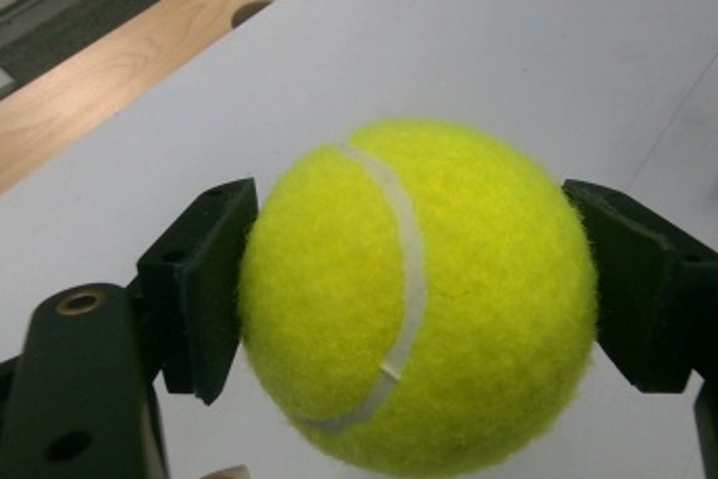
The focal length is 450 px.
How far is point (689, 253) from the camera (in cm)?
7.7
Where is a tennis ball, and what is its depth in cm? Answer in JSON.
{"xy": [417, 307], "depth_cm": 7.3}
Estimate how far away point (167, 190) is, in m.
0.279
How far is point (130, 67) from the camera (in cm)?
35.9
